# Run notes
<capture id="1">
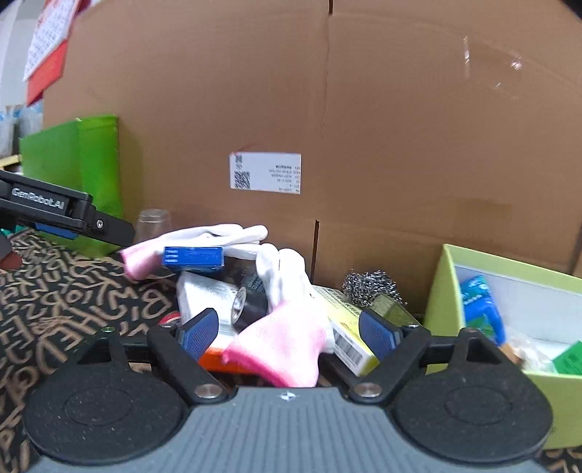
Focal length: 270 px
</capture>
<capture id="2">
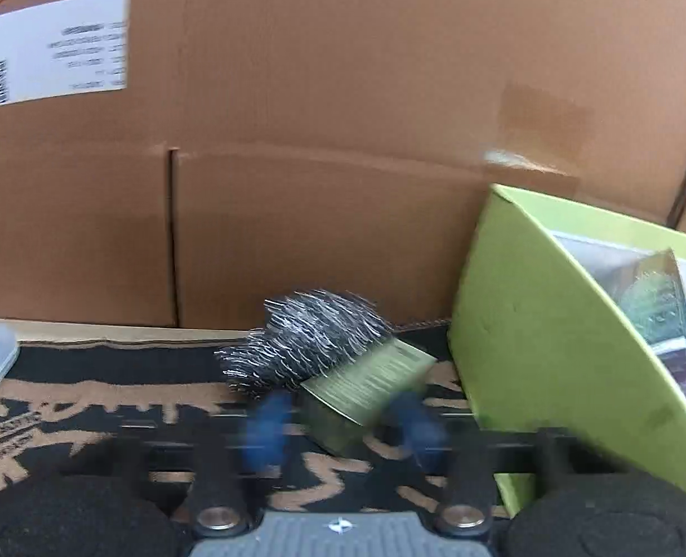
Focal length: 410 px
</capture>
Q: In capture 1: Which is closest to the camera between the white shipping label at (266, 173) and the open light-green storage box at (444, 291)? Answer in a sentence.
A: The open light-green storage box is nearer the lens.
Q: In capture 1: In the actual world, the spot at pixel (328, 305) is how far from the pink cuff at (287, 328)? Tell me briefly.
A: 7.9 cm
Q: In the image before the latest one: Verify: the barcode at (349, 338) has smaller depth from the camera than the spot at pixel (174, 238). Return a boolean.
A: true
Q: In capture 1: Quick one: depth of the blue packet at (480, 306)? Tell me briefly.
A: 18.6 cm, roughly.
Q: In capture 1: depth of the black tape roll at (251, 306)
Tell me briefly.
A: Estimated at 20.0 cm.
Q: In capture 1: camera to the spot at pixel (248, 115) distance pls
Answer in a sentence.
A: It's about 25.0 cm away.
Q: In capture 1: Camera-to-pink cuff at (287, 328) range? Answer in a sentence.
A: It's about 16.8 cm away.
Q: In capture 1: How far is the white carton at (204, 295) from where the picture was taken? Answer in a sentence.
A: It's 22.1 cm away.
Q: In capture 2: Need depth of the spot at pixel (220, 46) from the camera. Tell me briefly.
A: 12.2 cm.
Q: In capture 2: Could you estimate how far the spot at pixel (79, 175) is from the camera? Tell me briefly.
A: Depth: 13.6 cm.
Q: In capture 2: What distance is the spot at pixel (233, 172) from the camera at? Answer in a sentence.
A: The spot at pixel (233, 172) sits about 15.0 cm away.
